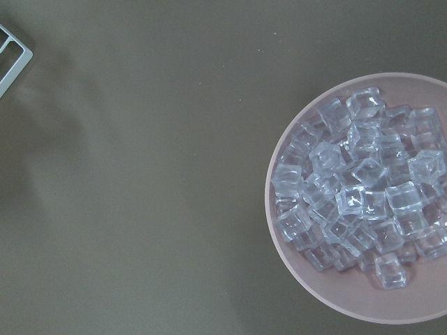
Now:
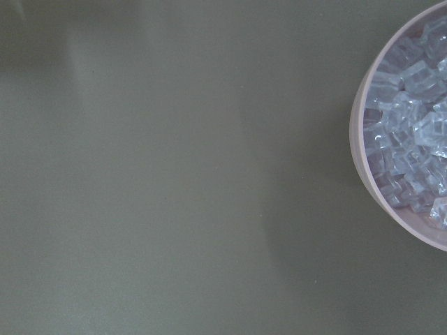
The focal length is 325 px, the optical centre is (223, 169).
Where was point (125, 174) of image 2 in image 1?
[99, 277]
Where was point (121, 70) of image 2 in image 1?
[78, 187]
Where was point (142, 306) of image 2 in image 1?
out of view
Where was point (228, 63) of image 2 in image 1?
[167, 161]
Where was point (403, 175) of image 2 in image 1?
[337, 243]
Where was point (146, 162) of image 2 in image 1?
[114, 264]
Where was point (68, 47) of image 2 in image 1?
[30, 177]
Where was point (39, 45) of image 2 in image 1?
[7, 181]
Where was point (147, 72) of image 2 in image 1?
[99, 185]
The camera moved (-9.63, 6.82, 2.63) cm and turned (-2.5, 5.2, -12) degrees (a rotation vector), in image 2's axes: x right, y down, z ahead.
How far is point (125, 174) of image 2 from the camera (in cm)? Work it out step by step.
Match in image 1: (99, 277)
Lens distortion: small
With the camera's turn undone = (99, 277) rotated by (2.5, -5.2, 12) degrees = (47, 234)
Disparity in x = 47 - 125 = -78 px
Pixels from centre = 47 - 223 = -176 px
Depth = (focal length * move right - pixels from centre * move ahead) / disparity = (325 * (-9.63) - (-176) * 2.63) / (-78) = (-3129.75 - (-462.88)) / (-78) = -2666.87 / (-78) = 34.2 cm
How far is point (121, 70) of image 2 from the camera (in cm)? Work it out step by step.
Match in image 1: (78, 187)
Lens distortion: small
With the camera's turn undone = (78, 187) rotated by (2.5, -5.2, 12) degrees = (42, 138)
Disparity in x = 42 - 121 = -79 px
Pixels from centre = 42 - 223 = -181 px
Depth = (focal length * move right - pixels from centre * move ahead) / disparity = (325 * (-9.63) - (-181) * 2.63) / (-79) = (-3129.75 - (-476.03)) / (-79) = -2653.72 / (-79) = 33.6 cm
